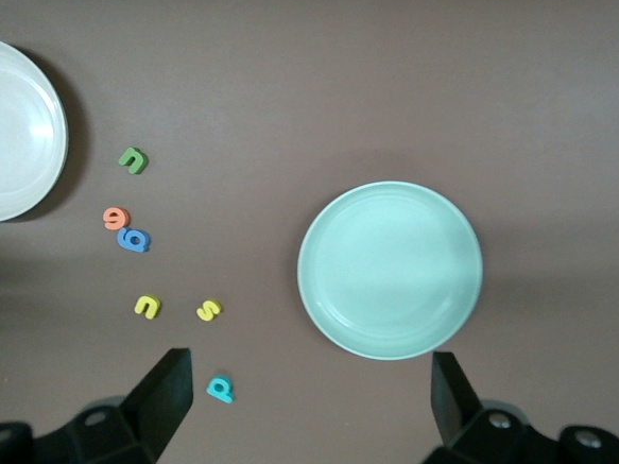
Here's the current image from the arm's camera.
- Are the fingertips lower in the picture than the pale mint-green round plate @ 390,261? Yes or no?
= yes
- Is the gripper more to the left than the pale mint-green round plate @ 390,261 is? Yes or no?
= yes
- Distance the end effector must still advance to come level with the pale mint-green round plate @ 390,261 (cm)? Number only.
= 29.9
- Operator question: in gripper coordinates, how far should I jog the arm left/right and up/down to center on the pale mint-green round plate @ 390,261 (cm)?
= 6.8 right, 3.3 down
